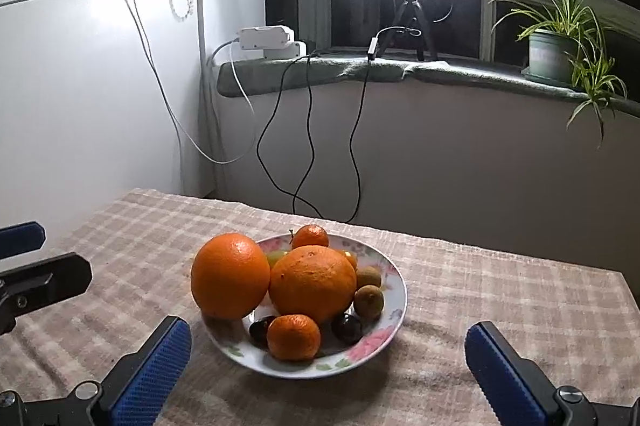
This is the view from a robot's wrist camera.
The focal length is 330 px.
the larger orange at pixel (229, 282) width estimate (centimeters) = 6.2
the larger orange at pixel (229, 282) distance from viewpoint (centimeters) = 23.2
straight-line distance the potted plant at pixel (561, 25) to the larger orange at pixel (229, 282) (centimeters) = 73.0
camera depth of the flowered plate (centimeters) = 24.4
